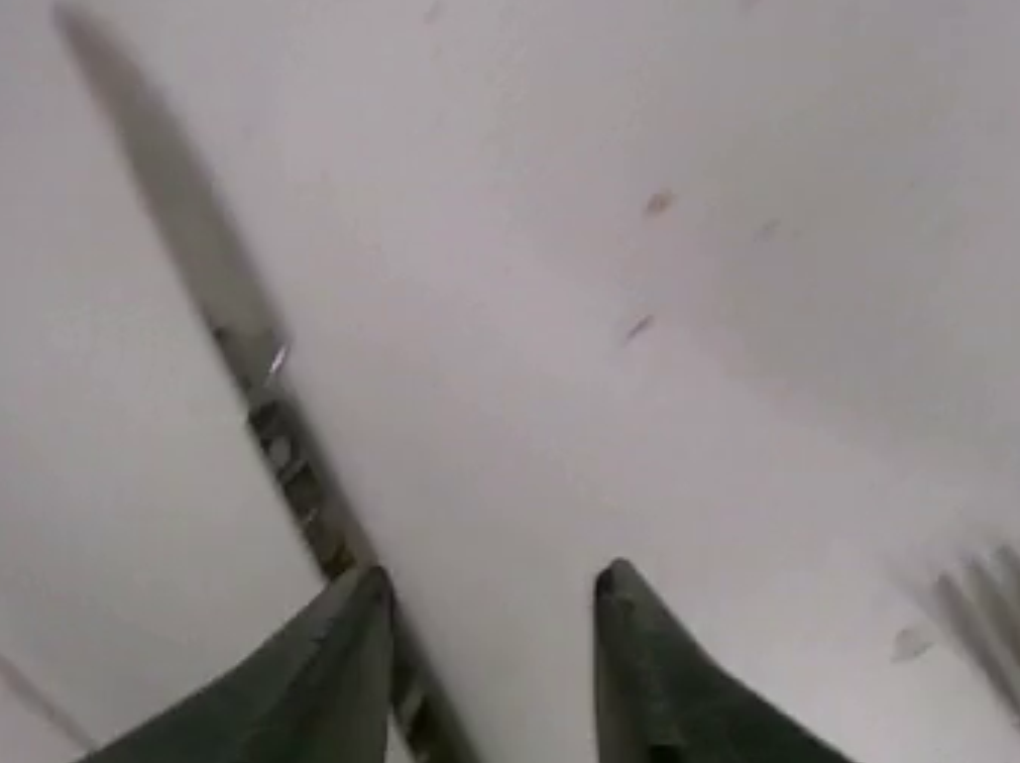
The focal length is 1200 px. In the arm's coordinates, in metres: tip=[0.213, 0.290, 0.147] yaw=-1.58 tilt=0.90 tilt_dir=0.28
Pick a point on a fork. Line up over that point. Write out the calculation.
Fork: at (1015, 607)
Going straight down, the gripper lands at: (696, 508)
Error right in the image ≈ 0.064 m
Error up in the image ≈ -0.019 m
Image right, in the arm's axes = (cos(yaw), sin(yaw)) = (cos(-1.58), sin(-1.58)) = (-0.009, -1.000)
Image up, in the arm's axes = (-sin(yaw), cos(yaw)) = (1.000, -0.009)
Move = error right * image right + error up * image up = 0.064 * (-0.009, -1.000) + (-0.019) * (1.000, -0.009) = (-0.020, -0.064) m
New position = tip + move = (0.213, 0.290) + (-0.020, -0.064) = (0.193, 0.226) m
Distance to move = sqrt((-0.020)^2 + (-0.064)^2) = 0.067 m
Lined up already (within 0.02 m)? 0.067 >= 0.02, so no
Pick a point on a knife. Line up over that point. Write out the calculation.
Knife: at (167, 168)
Going straight down, the gripper lands at: (696, 508)
Error right in the image ≈ -0.129 m
Error up in the image ≈ 0.083 m
Image right, in the arm's axes = (cos(yaw), sin(yaw)) = (cos(-1.58), sin(-1.58)) = (-0.009, -1.000)
Image up, in the arm's axes = (-sin(yaw), cos(yaw)) = (1.000, -0.009)
Move = error right * image right + error up * image up = -0.129 * (-0.009, -1.000) + 0.083 * (1.000, -0.009) = (0.084, 0.128) m
New position = tip + move = (0.213, 0.290) + (0.084, 0.128) = (0.297, 0.418) m
Distance to move = sqrt(0.084^2 + 0.128^2) = 0.153 m
Lined up already (within 0.02 m)? 0.153 >= 0.02, so no
